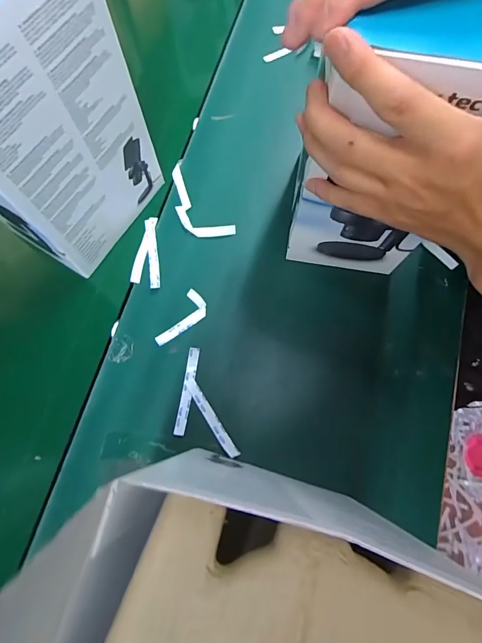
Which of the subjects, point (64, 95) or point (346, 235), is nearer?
point (64, 95)

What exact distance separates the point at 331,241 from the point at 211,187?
0.548 feet

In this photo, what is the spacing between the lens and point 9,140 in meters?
0.240

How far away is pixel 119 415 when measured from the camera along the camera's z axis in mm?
343

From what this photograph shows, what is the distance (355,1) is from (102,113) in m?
0.210

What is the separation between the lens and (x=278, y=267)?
396 millimetres

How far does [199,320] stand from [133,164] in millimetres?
171

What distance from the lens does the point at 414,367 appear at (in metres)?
0.356

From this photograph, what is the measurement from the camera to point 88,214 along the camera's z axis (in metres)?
0.341

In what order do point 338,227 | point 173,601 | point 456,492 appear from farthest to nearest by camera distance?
point 456,492, point 338,227, point 173,601

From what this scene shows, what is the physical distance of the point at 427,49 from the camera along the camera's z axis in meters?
0.173

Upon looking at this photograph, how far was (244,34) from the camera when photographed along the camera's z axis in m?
0.482

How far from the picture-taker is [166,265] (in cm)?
38.9

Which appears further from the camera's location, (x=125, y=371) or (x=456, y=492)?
(x=456, y=492)

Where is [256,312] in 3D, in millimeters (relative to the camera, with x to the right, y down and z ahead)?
(17, -10, 383)

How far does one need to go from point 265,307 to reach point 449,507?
976mm

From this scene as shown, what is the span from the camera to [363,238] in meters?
0.333

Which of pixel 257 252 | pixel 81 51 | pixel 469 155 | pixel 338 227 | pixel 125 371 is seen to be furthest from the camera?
pixel 257 252

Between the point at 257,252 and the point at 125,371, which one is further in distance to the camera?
the point at 257,252

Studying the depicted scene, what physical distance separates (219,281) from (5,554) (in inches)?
16.29

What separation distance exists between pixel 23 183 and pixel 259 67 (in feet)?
1.201

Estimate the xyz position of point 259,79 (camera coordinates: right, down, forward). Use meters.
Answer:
(0.025, -0.319, 0.472)

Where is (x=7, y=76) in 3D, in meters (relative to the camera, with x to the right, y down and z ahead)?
(-0.142, -0.149, 0.219)
